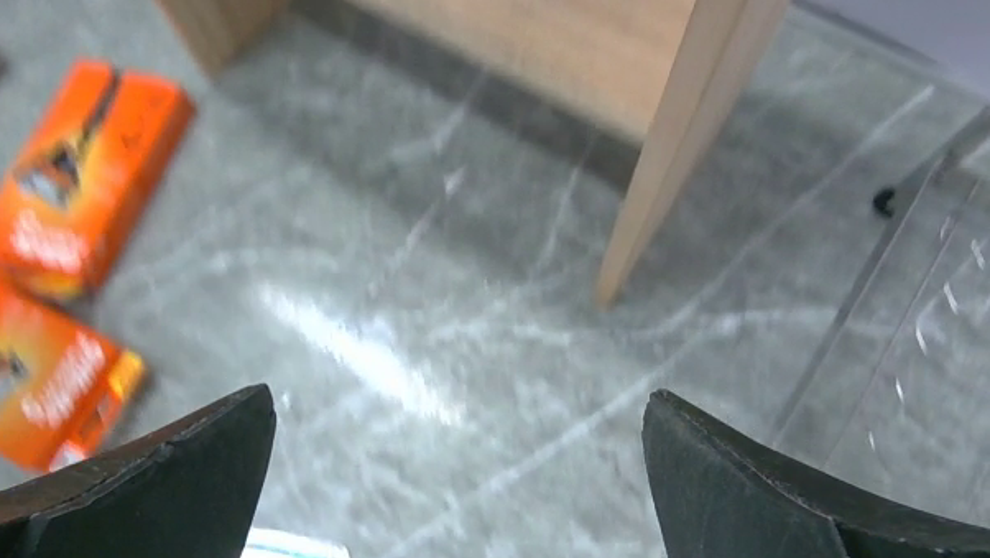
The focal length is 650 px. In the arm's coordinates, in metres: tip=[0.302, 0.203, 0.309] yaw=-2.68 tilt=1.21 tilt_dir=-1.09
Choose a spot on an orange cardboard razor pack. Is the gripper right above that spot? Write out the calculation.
Orange cardboard razor pack: at (33, 384)
Where the gripper would land: (495, 497)
Error right in the picture ≈ -0.324 m
Error up in the picture ≈ 0.074 m
Picture right, in the arm's axes = (cos(yaw), sin(yaw)) = (cos(-2.68), sin(-2.68)) = (-0.895, -0.445)
Picture up, in the arm's axes = (-sin(yaw), cos(yaw)) = (0.445, -0.895)
Move = error right · picture right + error up · picture up = -0.324 · (-0.895, -0.445) + 0.074 · (0.445, -0.895) = (0.323, 0.078) m
Goal = tip + move = (0.302, 0.203) + (0.323, 0.078) = (0.625, 0.281) m
Distance to move = √(0.323² + 0.078²) = 0.332 m
Lined up (within 0.02 m)? 0.332 ≥ 0.02, so no
